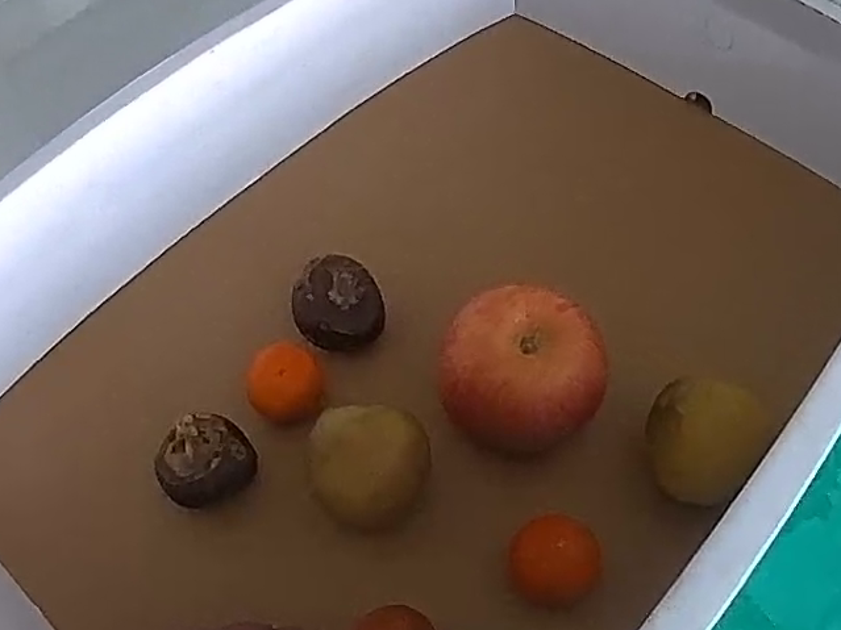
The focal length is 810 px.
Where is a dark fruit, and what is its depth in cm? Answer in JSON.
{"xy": [204, 458], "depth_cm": 32.9}
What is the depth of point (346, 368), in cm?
37.6
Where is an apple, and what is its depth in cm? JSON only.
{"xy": [525, 368], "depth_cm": 31.9}
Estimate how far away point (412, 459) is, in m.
0.320
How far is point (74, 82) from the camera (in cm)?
136.2
